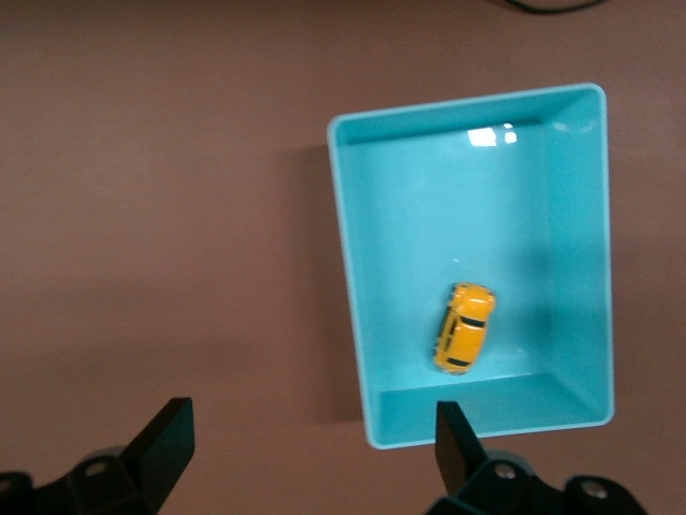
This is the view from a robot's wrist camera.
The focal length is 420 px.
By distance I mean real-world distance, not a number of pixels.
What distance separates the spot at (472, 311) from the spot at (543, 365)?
Roughly 12.8cm in a straight line.

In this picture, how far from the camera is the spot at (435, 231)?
It's roughly 47.8cm from the lens.

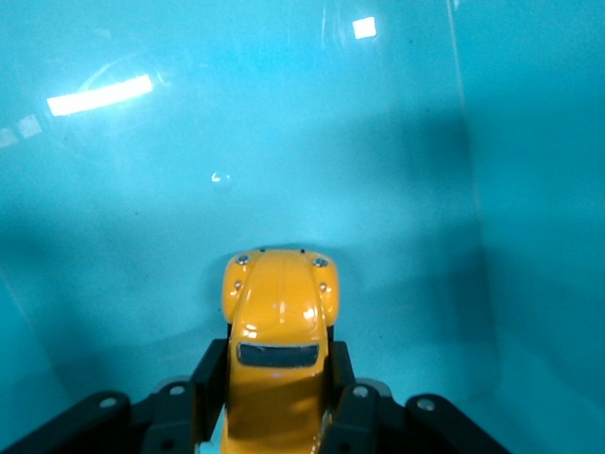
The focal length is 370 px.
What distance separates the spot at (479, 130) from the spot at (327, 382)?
Roughly 12.0cm in a straight line.

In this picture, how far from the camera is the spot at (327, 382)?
It's roughly 13.5cm from the lens.

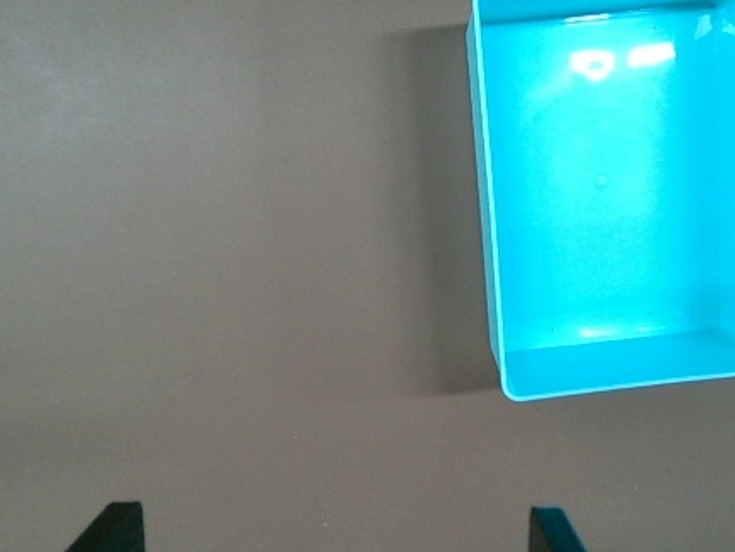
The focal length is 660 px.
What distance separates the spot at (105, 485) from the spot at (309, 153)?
Roughly 37.7cm in a straight line.

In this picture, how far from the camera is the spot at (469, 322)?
It's roughly 61.4cm from the lens.

